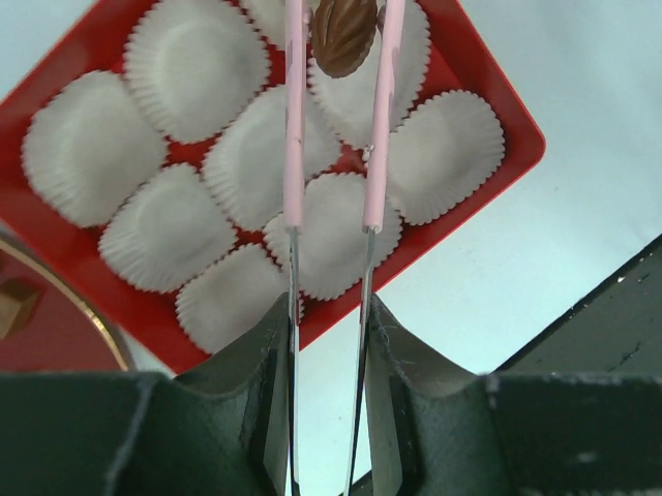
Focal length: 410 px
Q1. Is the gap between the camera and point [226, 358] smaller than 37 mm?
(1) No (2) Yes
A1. 1

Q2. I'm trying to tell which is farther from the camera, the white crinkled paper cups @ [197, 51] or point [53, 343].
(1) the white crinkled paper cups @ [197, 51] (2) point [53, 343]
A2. 2

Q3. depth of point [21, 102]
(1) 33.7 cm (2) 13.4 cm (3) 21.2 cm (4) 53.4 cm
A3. 3

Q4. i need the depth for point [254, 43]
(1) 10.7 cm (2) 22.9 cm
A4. 2

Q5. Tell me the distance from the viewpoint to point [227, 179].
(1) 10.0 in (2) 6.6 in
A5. 1

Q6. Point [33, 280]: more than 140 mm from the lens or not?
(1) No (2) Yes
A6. 2

